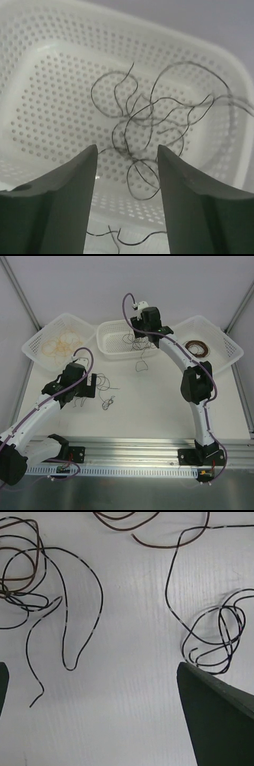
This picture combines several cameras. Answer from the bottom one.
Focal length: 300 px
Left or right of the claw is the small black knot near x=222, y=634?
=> right
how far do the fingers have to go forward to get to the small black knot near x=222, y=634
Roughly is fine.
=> 0.09 metres
